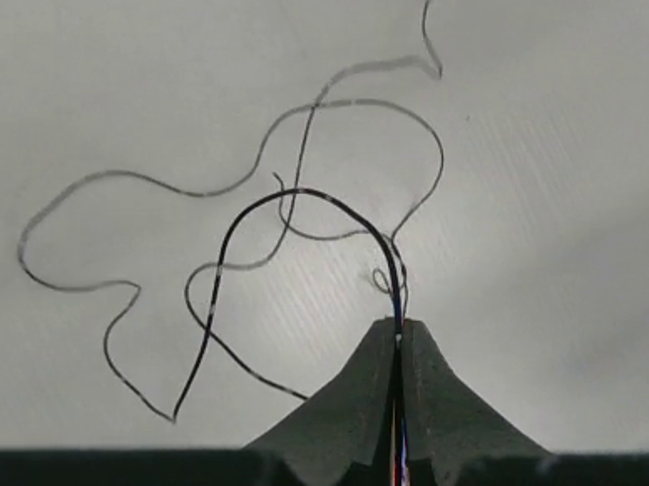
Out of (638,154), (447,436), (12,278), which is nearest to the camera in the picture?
(447,436)

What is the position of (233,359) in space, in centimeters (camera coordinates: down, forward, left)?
(6.9, 39.6, 5.3)

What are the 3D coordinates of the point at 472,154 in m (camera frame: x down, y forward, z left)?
(-0.059, 0.433, -0.100)

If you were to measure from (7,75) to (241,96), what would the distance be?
128 mm

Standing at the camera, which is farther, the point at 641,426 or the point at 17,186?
the point at 641,426

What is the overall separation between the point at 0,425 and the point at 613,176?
415 millimetres

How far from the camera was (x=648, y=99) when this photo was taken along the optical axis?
0.46 meters

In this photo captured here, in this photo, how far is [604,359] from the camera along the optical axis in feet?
1.44

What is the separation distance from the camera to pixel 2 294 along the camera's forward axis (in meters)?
0.38

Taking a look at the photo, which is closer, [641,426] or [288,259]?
[288,259]

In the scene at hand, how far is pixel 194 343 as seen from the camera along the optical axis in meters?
0.39

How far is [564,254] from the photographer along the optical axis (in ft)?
1.44

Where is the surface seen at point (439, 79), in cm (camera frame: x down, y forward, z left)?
(-10.9, 43.4, -7.7)

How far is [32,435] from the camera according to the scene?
376 millimetres

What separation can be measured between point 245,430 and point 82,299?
0.12m

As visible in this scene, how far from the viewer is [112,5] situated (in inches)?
15.88

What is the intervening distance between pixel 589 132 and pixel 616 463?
0.46 meters

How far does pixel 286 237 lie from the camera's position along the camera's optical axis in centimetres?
40.8

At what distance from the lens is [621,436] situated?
1.427ft

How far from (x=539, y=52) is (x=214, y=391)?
31.3 cm

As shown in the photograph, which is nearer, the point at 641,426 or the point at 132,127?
the point at 132,127

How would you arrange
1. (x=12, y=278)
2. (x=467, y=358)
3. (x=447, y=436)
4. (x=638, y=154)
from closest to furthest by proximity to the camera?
(x=447, y=436)
(x=12, y=278)
(x=467, y=358)
(x=638, y=154)

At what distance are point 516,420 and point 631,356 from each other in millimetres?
99
